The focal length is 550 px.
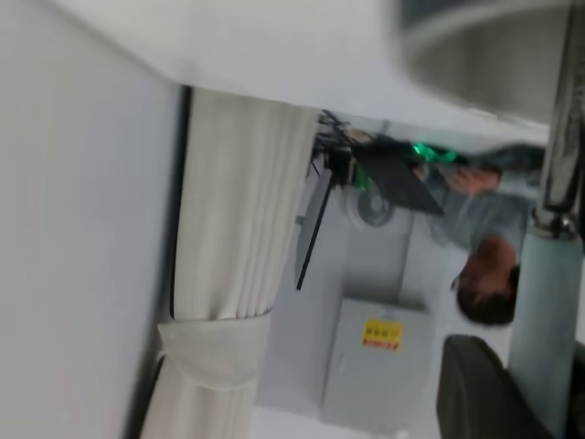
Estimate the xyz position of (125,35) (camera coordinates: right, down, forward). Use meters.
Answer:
(-0.142, -0.165, 0.489)

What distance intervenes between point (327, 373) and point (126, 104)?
7.570 ft

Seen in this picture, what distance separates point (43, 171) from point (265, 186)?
348mm

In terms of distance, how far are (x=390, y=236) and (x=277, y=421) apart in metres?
1.063

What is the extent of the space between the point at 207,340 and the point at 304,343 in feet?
6.491

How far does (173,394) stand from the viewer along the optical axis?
77.5 cm

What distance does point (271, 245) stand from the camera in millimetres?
794

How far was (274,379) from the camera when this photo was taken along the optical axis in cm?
273.2

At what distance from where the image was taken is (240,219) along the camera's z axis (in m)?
0.747

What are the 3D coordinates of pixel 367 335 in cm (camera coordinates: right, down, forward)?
(38.0, 52.8, 265.1)

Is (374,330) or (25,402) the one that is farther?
(374,330)

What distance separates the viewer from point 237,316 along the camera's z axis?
2.570 feet

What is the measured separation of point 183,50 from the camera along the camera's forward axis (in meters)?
0.509

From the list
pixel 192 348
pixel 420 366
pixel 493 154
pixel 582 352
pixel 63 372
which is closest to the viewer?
pixel 582 352

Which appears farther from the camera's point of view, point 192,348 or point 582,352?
point 192,348

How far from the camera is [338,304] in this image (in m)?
2.663

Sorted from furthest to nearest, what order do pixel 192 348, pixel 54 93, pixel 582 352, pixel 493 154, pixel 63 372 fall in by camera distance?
pixel 493 154
pixel 192 348
pixel 63 372
pixel 54 93
pixel 582 352

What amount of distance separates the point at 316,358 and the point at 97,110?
2.325 m

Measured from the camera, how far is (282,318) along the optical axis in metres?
2.705

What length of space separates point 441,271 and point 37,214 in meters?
2.348

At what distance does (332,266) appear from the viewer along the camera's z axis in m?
2.655

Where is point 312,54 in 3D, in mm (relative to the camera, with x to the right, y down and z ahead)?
(19, -134, 439)

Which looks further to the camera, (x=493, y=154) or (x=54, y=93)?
(x=493, y=154)
